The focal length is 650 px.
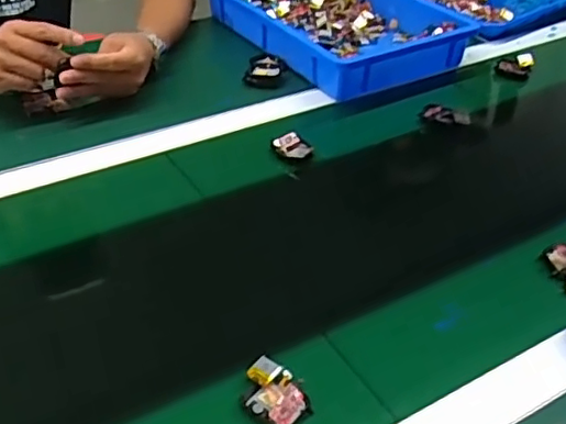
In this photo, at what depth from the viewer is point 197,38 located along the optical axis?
3.239ft

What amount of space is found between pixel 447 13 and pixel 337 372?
1.994ft

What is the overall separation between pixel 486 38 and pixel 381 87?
25.3cm

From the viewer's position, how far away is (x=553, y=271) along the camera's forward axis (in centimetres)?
60.6

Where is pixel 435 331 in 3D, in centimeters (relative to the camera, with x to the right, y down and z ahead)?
(12.3, 9.6, 53.3)

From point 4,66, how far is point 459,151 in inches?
40.13

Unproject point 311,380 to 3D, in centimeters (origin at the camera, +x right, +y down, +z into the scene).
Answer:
(2.1, 12.7, 49.5)

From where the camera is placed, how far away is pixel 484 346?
0.508 meters

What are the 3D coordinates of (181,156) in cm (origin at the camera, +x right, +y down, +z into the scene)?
(-11.4, -6.2, 72.8)

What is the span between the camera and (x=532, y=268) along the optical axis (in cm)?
61.3

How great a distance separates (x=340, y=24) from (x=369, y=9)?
0.237 ft

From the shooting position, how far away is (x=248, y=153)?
28.83 inches

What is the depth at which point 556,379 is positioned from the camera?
528 mm

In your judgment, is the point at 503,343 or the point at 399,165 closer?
the point at 503,343

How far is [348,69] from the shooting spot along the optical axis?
0.796m

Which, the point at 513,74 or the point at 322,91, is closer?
the point at 322,91

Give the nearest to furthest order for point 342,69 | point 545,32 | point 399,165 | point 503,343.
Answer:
point 503,343, point 342,69, point 545,32, point 399,165

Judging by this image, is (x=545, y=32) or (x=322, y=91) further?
(x=545, y=32)

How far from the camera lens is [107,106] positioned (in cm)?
79.0

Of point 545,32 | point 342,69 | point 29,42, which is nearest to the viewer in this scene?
point 29,42

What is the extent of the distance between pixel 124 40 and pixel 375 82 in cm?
32.0

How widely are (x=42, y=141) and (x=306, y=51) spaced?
34.8cm

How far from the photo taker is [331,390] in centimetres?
49.0
